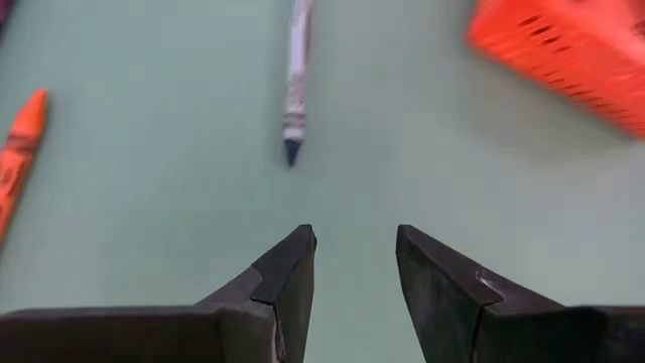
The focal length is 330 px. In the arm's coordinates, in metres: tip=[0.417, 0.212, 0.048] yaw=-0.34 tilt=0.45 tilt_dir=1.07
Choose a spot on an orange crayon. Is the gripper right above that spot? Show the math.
Orange crayon: at (18, 161)
Going straight down, the gripper lands at: (342, 235)
Offset right in the image ~ -0.118 m
Offset up in the image ~ 0.027 m
Image right, in the arm's axes = (cos(yaw), sin(yaw)) = (cos(-0.34), sin(-0.34)) = (0.943, -0.333)
Image up, in the arm's axes = (-sin(yaw), cos(yaw)) = (0.333, 0.943)
Move = offset right * image right + offset up * image up = -0.118 * (0.943, -0.333) + 0.027 * (0.333, 0.943) = (-0.102, 0.065) m
New position = tip + move = (0.417, 0.212) + (-0.102, 0.065) = (0.315, 0.277) m
Distance to move = sqrt((-0.102)**2 + 0.065**2) = 0.121 m
Lined up (within 0.02 m)? 0.121 >= 0.02, so no
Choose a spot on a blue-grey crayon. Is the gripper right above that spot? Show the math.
Blue-grey crayon: at (294, 91)
Going straight down, the gripper lands at: (342, 235)
Offset right in the image ~ -0.021 m
Offset up in the image ~ 0.060 m
Image right, in the arm's axes = (cos(yaw), sin(yaw)) = (cos(-0.34), sin(-0.34)) = (0.943, -0.333)
Image up, in the arm's axes = (-sin(yaw), cos(yaw)) = (0.333, 0.943)
Move = offset right * image right + offset up * image up = -0.021 * (0.943, -0.333) + 0.060 * (0.333, 0.943) = (0.000, 0.064) m
New position = tip + move = (0.417, 0.212) + (0.000, 0.064) = (0.417, 0.276) m
Distance to move = sqrt(0.000**2 + 0.064**2) = 0.064 m
Lined up (within 0.02 m)? 0.064 >= 0.02, so no
